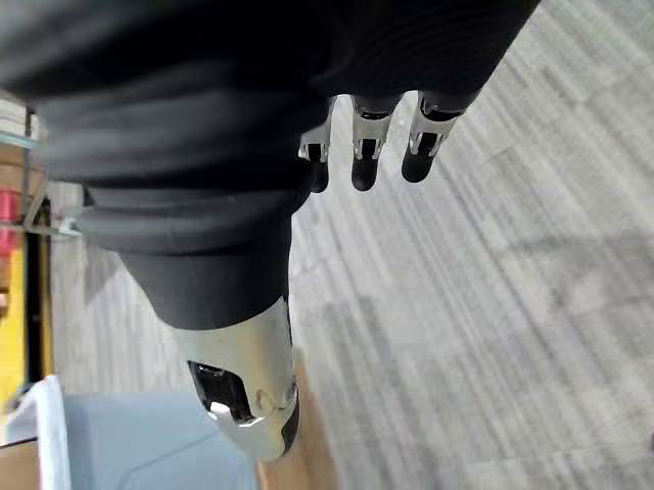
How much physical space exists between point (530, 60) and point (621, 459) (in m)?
0.636

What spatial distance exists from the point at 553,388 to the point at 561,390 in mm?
10

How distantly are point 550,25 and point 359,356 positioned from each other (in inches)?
27.86

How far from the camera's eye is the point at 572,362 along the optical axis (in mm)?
468

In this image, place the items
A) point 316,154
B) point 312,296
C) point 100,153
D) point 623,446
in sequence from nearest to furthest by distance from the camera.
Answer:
point 100,153 → point 316,154 → point 623,446 → point 312,296

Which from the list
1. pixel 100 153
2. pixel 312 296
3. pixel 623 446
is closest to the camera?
pixel 100 153

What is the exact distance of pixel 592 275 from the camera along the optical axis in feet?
1.512

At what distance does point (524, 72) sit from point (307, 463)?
85.0 centimetres

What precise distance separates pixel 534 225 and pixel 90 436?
72.1 cm

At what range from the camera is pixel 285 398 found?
0.229ft

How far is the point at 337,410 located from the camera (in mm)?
720

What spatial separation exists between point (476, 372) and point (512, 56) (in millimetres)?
561

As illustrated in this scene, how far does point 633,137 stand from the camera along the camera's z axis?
44.3 centimetres

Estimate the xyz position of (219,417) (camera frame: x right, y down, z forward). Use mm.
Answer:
(-22, 35, 67)

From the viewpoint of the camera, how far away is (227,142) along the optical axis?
0.144ft

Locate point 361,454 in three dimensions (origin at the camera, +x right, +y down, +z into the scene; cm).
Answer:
(8.9, 43.2, 67.7)

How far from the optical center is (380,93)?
0.225 ft

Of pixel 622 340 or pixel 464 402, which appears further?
pixel 464 402

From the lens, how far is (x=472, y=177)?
1.871ft

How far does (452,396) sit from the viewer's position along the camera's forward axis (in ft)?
1.864

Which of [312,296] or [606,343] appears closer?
[606,343]

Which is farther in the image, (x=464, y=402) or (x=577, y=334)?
(x=464, y=402)

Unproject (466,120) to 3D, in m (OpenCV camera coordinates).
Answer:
(0.274, -0.257, 0.581)
